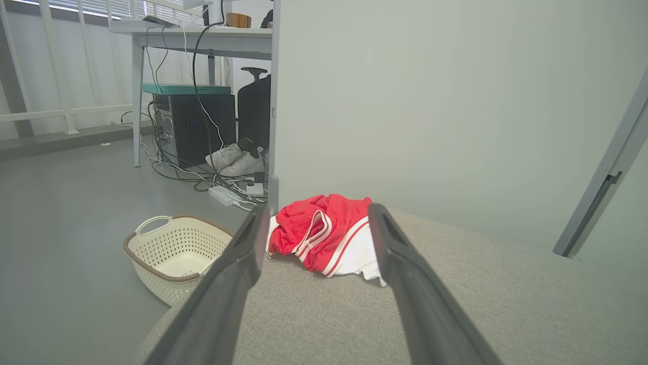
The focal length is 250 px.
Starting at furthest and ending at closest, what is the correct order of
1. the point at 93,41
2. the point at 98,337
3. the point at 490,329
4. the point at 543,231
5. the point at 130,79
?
the point at 130,79, the point at 93,41, the point at 543,231, the point at 98,337, the point at 490,329

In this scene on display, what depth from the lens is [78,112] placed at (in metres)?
1.971

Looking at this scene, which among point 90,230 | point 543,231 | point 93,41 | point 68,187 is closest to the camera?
point 543,231

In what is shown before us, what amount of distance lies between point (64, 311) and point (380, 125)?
1062mm

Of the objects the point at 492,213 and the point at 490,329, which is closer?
the point at 490,329

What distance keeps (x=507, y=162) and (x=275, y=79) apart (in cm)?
78.1

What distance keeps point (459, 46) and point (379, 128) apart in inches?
11.69

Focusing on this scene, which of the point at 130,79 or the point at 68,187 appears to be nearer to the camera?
the point at 68,187

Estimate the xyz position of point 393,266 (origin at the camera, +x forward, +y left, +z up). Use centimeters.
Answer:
(7.6, -2.1, -2.2)

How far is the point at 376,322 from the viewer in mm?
282

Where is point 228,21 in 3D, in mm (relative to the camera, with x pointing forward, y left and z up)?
(1033, 406, 731)

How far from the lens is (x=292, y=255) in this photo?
0.381 meters

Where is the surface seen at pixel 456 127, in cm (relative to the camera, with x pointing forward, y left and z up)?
(71.0, -38.2, 19.1)

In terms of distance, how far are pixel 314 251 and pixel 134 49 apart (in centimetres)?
172.3

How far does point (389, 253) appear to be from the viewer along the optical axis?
77 mm

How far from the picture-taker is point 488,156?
701 mm

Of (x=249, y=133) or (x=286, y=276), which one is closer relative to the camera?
(x=286, y=276)

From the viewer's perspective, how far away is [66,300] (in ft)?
2.221

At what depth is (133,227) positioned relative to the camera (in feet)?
3.435

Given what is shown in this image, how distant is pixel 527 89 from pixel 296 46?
0.681 m

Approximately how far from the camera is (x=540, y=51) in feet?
1.887

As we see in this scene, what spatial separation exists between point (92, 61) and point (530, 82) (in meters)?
2.929

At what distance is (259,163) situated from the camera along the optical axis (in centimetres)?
167.6
